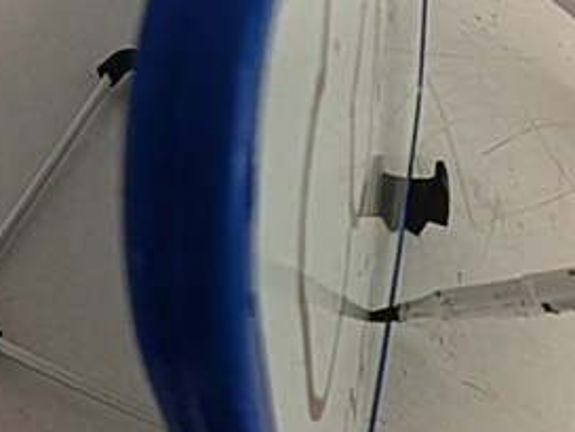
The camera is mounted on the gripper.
Operator: Range to the surface at <504, 190>? Use centimetres. No need to be exact. Leave out the unit.
Robot: 41
Operator: Estimate how far from the lens the surface at <78, 272> is. Use centimetres. No need to be exact. Leave out the unit.
Robot: 25
Operator: From the camera, how far is the surface at <573, 422>? Use centimetres. No need to be exact. Leave out the unit.
Robot: 32
Operator: what depth is the surface at <464, 213> at
Use centimetres. No need to be exact. Leave out the unit.
Robot: 38
Operator: Tell me which of the surface at <177, 285> and the surface at <91, 279> sits nearer to the lens.
Robot: surface at <177, 285>
Operator: How far is it from the surface at <504, 190> over to the surface at <76, 114>? Use centimetres. No need to be exact. Leave out the unit.
Robot: 25
Operator: What distance is the surface at <76, 114> from the camera at? Use centimetres. No need to be exact. Leave out the unit.
Robot: 30
